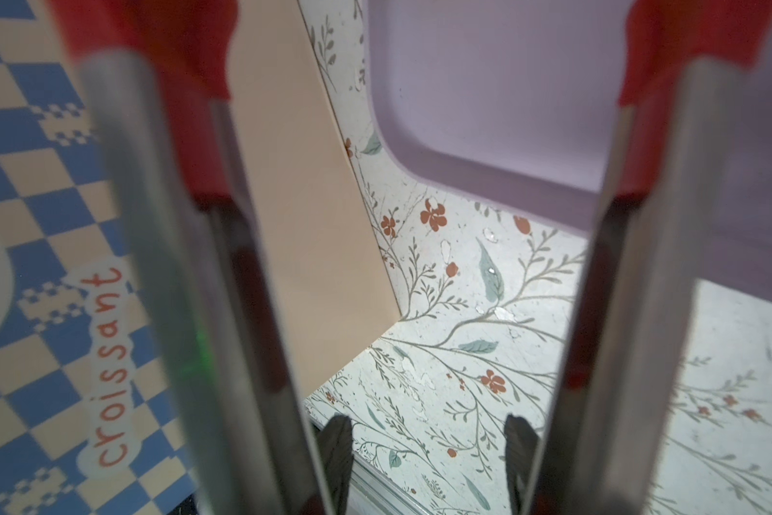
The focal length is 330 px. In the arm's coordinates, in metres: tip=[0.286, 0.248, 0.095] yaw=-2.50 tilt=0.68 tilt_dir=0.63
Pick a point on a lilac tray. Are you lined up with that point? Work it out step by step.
Lilac tray: at (498, 49)
Spot straight below the gripper: (534, 301)
Gap right in the picture ~ -0.025 m
Gap up in the picture ~ 0.096 m
Picture right, in the arm's axes = (cos(yaw), sin(yaw)) = (cos(-2.50), sin(-2.50)) = (-0.801, -0.598)
Picture up, in the arm's axes = (-sin(yaw), cos(yaw)) = (0.598, -0.801)
Move = gap right * picture right + gap up * picture up = -0.025 * (-0.801, -0.598) + 0.096 * (0.598, -0.801) = (0.077, -0.062) m
Goal = tip + move = (0.286, 0.248) + (0.077, -0.062) = (0.363, 0.186) m
Distance to move = sqrt(0.077**2 + (-0.062)**2) = 0.099 m
Lined up (within 0.02 m)? 0.099 >= 0.02, so no
